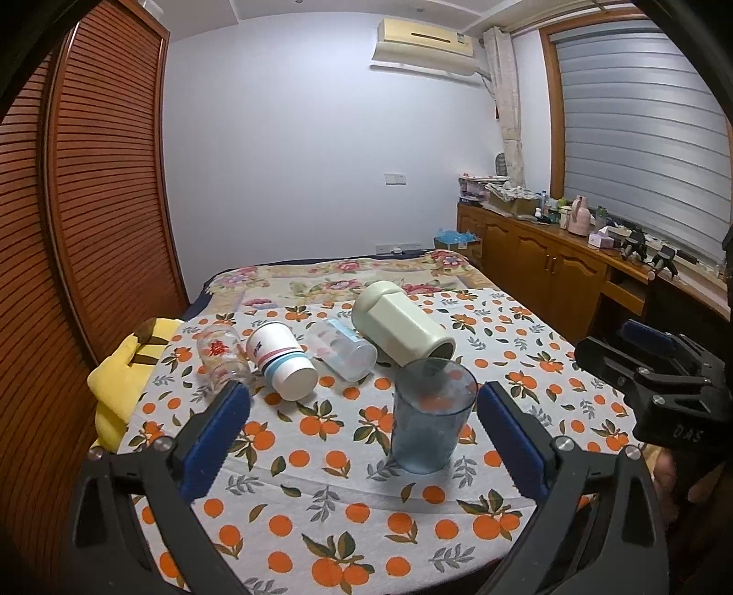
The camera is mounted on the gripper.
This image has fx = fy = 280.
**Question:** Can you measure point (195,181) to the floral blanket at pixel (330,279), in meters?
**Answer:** I get 1.522m.

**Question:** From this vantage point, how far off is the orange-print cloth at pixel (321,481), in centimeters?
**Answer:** Roughly 22.2cm.

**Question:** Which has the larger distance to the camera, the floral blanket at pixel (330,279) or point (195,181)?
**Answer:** Point (195,181).

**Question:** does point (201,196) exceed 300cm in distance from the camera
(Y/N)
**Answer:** N.

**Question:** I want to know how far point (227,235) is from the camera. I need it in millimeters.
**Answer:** Roughly 2057mm.

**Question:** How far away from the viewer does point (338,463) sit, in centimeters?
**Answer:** Roughly 24.1cm.

